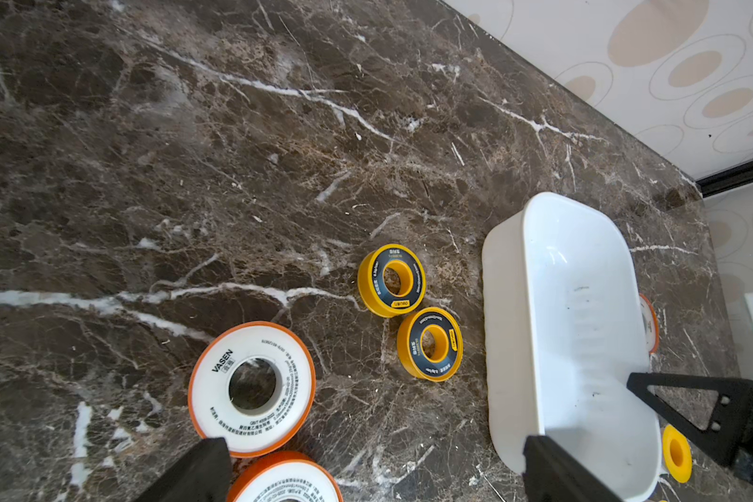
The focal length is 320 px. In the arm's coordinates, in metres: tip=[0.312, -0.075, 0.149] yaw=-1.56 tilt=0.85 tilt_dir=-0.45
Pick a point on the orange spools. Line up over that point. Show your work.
Orange spools: pixel (252, 387)
Spot straight below the gripper: (287, 406)
Gap right in the picture ≈ -0.019 m
Gap up in the picture ≈ 0.010 m
Picture right, in the arm's axes = (cos(yaw), sin(yaw)) = (cos(-1.56), sin(-1.56)) = (0.011, -1.000)
Picture up, in the arm's axes = (-sin(yaw), cos(yaw)) = (1.000, 0.011)
Move = gap right × picture right + gap up × picture up = -0.019 × (0.011, -1.000) + 0.010 × (1.000, 0.011) = (0.010, 0.019) m
Target = tip + move = (0.312, -0.075) + (0.010, 0.019) = (0.322, -0.056) m
Length of the move = √(0.010² + 0.019²) = 0.021 m
Lined up to begin with (within 0.02 m)? 0.021 ≥ 0.02, so no
